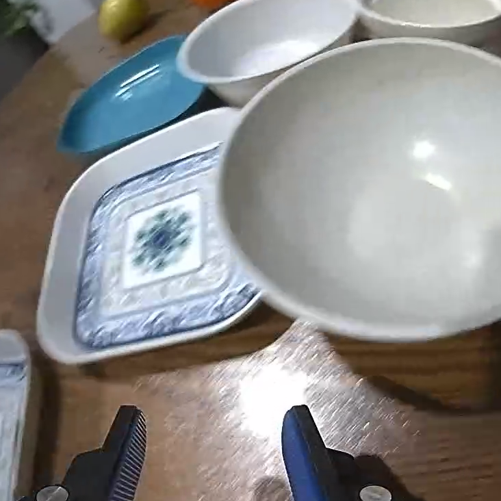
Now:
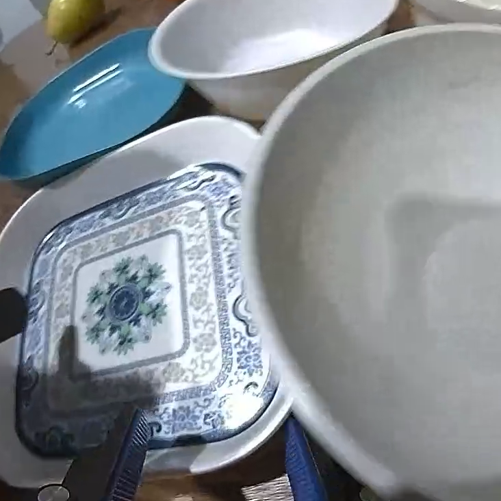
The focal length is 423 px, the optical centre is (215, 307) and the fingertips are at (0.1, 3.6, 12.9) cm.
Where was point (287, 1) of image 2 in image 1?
[282, 18]
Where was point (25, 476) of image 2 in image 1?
[77, 360]
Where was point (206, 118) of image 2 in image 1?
[219, 113]
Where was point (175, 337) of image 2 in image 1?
[196, 259]
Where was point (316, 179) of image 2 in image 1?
[272, 154]
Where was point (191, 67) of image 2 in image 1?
[209, 72]
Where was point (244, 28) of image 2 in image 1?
[250, 40]
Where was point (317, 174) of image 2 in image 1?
[273, 150]
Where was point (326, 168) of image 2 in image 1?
[279, 146]
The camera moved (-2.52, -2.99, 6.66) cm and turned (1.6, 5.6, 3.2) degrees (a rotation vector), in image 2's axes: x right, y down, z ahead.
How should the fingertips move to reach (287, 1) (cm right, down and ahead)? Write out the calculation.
Match in image 1: (282, 18)
Lens distortion: noticeable, but triangulation still works here
With the camera's turn undone = (282, 18) rotated by (-1.6, -5.6, -3.2) degrees = (224, 35)
Shift in x = 224 - 287 = -63 px
Pixels from centre = 224 - 215 = 9 px
Depth = (focal length × move right - pixels from centre × move ahead) / shift = (423 × (-2.52) - 9 × 6.66) / (-63) = (-1065.96 - 59.94) / (-63) = -1125.9 / (-63) = 17.9 cm
Right of the camera ≈ 3.8 cm
Down from the camera ≈ -16.3 cm
From the fingertips = (right, down, depth) - fingertips = (3.8, -16.3, 17.9) - (0.1, 3.6, 12.9) = (3.7, -19.9, 5.0) cm
Between the fingers? no
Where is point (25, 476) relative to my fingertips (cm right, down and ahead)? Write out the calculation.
Match in image 1: (77, 360)
Lens distortion: too large to triangulate
Estimated depth ≈ 14.9 cm
Right of the camera ≈ -7.7 cm
Down from the camera ≈ 6.8 cm
From the fingertips = (right, down, depth) - fingertips = (-7.7, 6.8, 14.9) - (0.1, 3.6, 12.9) = (-7.8, 3.2, 2.0) cm
Between the fingers? no
